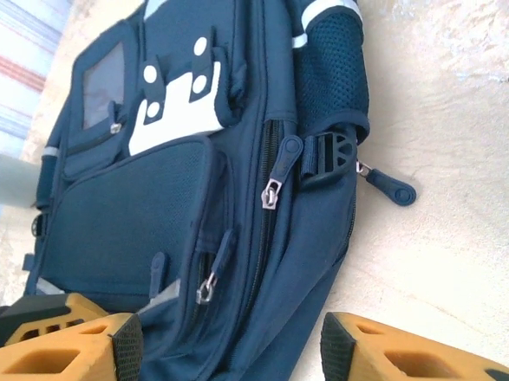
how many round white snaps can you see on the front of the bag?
there are four round white snaps.
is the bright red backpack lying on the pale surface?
there's a backpack on the pale surface, but it's navy blue, not red.
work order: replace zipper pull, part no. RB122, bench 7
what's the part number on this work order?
RB122
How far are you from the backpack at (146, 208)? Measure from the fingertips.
0.158 meters.
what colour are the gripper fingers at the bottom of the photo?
they're orange and black.
